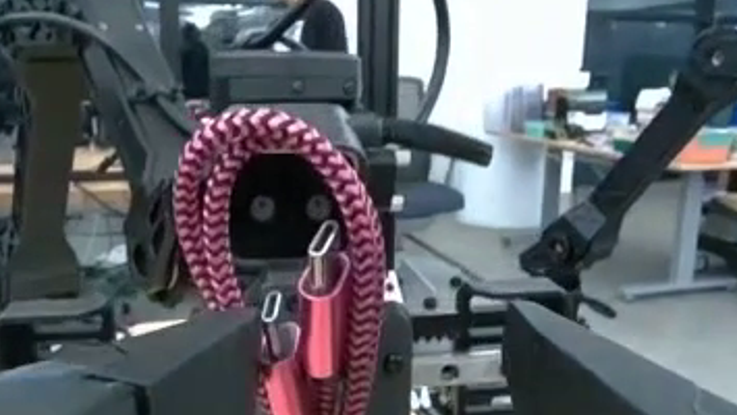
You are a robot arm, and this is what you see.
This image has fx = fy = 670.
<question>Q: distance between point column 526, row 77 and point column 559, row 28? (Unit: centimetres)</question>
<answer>~39.7 cm</answer>
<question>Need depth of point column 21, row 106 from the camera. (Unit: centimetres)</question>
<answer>~50.9 cm</answer>
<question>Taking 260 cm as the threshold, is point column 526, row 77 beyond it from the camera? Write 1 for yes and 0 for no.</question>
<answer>1</answer>
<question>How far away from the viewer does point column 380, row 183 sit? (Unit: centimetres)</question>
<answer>~22.5 cm</answer>
